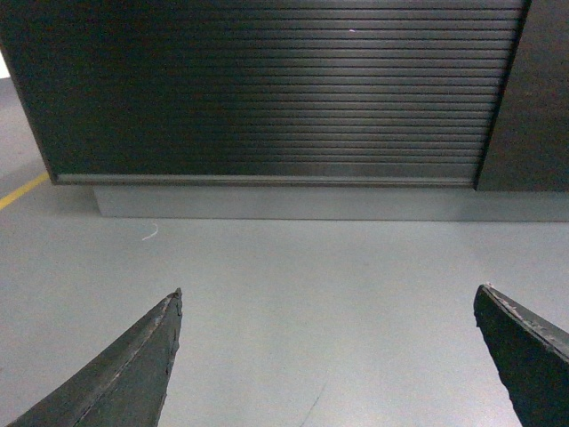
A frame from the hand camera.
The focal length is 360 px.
Can you tell how far the surface at column 295, row 139 is from the camera? In cm, please. A rough figure will do. Answer: 102 centimeters
I want to know how far the surface at column 311, row 63 is from the camera. In cm, please. A rough figure will do. Answer: 92 centimeters
I'd like the distance from the camera to the surface at column 404, row 80. In cm, please. A rough figure will do. Answer: 93 centimeters
depth from camera for the surface at column 50, row 139
In cm, please. A rough figure will do. Answer: 107 centimeters
The surface at column 332, row 375 — depth? In cm, please. A rough figure will do. Answer: 73 centimeters
